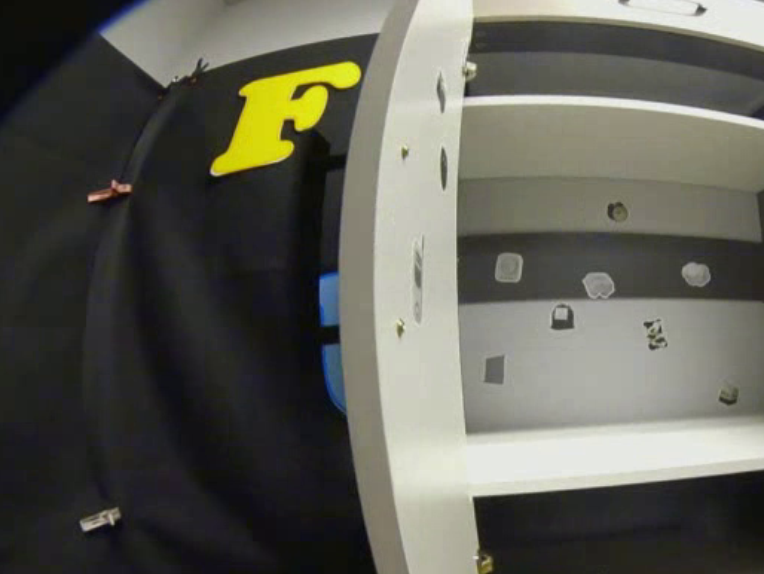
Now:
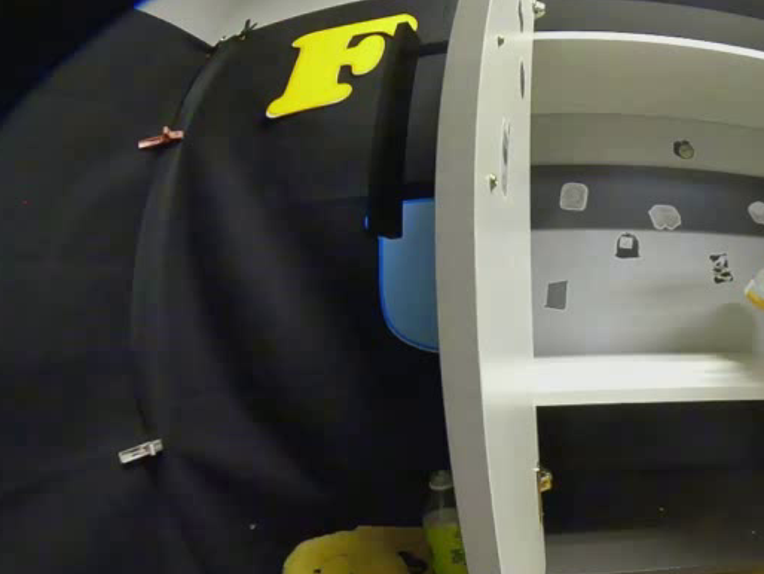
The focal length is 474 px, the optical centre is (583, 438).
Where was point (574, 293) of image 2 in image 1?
[511, 368]
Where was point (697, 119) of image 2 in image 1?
[631, 178]
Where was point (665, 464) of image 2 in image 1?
[606, 528]
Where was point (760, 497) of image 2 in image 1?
[700, 557]
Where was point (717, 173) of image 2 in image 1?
[650, 235]
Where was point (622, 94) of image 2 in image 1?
[554, 160]
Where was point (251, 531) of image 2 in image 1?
out of view
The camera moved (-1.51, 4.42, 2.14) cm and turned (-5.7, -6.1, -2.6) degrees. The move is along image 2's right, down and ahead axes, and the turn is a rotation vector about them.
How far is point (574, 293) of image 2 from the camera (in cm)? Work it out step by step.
Same point in image 1: (511, 368)
Lens distortion: too large to triangulate
Estimated depth ≈ 64.7 cm
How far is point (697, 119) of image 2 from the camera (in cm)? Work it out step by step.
Same point in image 1: (631, 178)
Lens distortion: too large to triangulate
Estimated depth ≈ 55.4 cm
